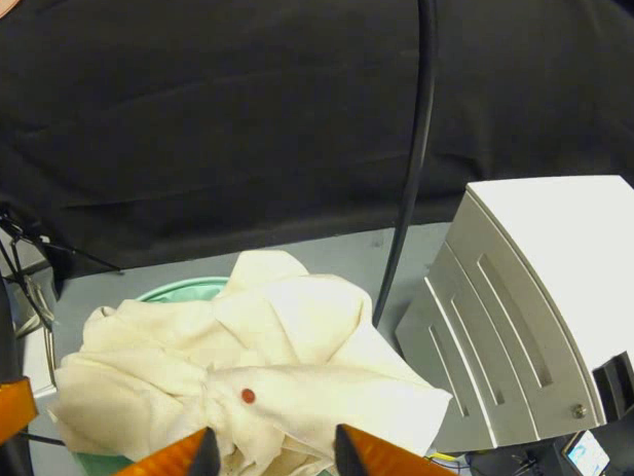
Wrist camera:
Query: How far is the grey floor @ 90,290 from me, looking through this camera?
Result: 100.1 centimetres
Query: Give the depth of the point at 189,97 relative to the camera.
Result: 66.5 centimetres
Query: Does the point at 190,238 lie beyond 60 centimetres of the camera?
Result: yes
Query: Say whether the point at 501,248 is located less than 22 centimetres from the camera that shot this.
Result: no
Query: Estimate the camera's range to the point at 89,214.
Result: 82.7 centimetres
